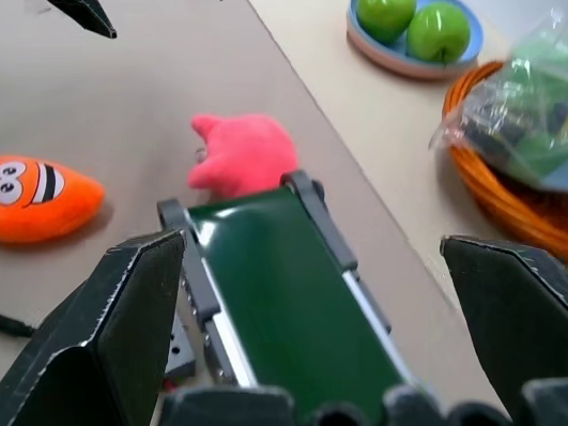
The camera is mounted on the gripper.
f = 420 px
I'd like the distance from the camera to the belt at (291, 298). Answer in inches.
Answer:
10.3 inches
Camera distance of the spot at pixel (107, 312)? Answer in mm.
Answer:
61 millimetres
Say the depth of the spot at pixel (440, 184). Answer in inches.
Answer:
17.1 inches
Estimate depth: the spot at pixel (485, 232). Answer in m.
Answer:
0.401 metres
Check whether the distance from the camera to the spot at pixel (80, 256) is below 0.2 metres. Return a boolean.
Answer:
False
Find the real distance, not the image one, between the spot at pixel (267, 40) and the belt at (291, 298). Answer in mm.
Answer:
392 millimetres
